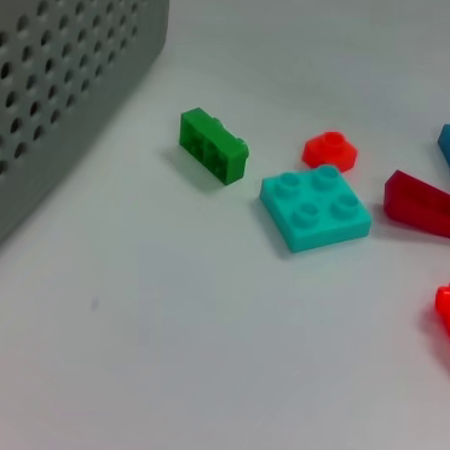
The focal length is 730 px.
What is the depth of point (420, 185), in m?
0.278
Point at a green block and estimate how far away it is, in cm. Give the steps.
Position in the image: (221, 153)
Endpoints: (182, 117), (244, 171)
Apparent size = √((244 - 182)² + (171 - 117)²) = 82 px
Real size ≈ 3.4 cm
Depth = focal length × real size / apparent size = 730 × 3.4 / 82 = 30.3 cm
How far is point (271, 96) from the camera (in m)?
0.337
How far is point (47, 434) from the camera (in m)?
0.213
